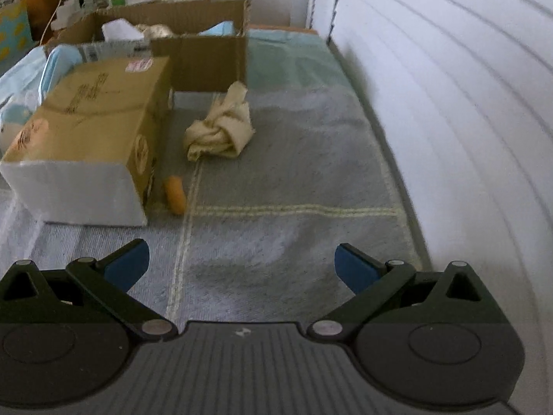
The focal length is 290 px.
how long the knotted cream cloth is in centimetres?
Approx. 6.2 centimeters
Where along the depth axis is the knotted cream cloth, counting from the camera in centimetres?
Approx. 20.8 centimeters
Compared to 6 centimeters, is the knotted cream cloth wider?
No
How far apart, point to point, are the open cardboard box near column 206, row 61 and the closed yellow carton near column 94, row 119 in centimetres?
Approx. 13.6 centimeters
